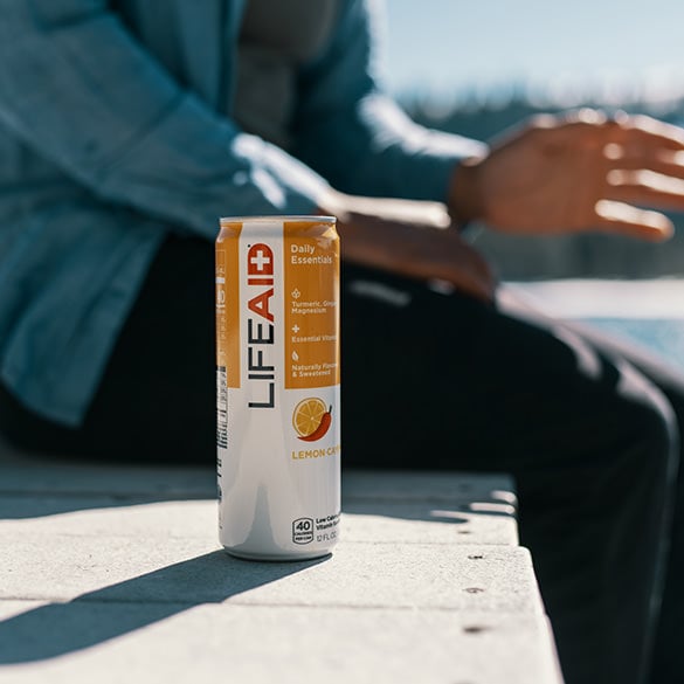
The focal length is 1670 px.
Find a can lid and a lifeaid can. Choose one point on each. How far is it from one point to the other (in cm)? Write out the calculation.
Can lid: at (277, 219), depth ≈ 75.5 cm
Lifeaid can: at (277, 385), depth ≈ 76.2 cm
Offset in the image plane ≈ 7.5 cm
Depth offset = 76.2 − 75.5 = 0.7 cm
Straight-line distance = √(offset in the image plane² + depth offset²) = √(7.5² + 0.7²) = 7.5 cm
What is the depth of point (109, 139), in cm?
102.5
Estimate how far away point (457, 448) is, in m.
1.02
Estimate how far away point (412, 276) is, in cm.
105.2
